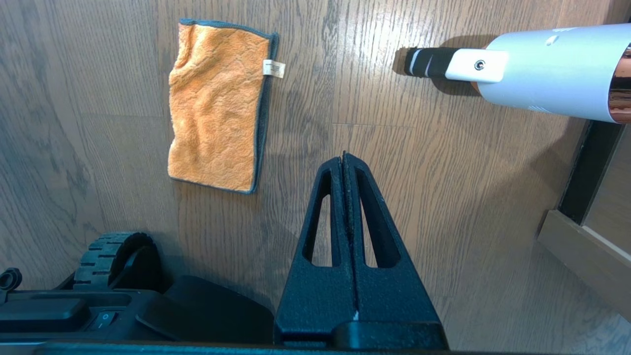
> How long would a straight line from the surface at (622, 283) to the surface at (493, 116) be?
28 centimetres
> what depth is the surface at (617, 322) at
61 centimetres
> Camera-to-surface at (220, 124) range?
47 centimetres
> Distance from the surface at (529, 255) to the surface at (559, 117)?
24 centimetres
